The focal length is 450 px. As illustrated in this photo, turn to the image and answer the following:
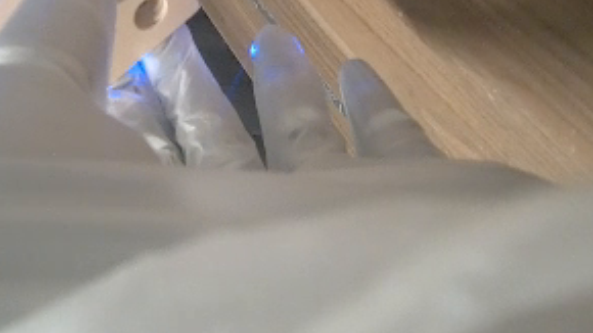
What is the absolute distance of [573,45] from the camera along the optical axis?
0.145 m

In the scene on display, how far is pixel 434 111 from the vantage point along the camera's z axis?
0.238 metres

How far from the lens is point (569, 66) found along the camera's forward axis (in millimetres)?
150

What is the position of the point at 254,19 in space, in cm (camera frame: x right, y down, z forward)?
(-4.6, -14.0, 46.0)

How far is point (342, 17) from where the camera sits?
0.895 ft

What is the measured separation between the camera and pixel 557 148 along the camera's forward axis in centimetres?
17.6

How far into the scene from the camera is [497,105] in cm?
19.2

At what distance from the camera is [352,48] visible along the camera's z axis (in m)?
0.284

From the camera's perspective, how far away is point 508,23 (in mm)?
161

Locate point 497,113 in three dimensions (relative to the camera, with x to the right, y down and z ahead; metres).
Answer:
(0.078, -0.020, 0.195)

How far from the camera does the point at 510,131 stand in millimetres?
194
